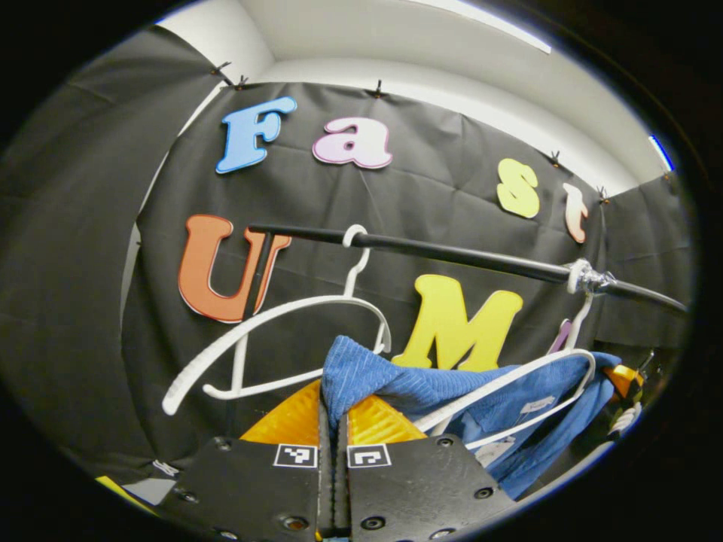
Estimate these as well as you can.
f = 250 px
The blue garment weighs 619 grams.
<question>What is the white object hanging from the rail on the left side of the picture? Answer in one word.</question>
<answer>Hanger</answer>
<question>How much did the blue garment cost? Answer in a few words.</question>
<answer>Can't tell from the photo.</answer>
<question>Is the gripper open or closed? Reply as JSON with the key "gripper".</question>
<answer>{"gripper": "closed"}</answer>
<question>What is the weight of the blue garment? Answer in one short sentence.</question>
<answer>The blue garment weighs 619 grams.</answer>
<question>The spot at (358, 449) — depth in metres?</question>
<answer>0.062 metres</answer>
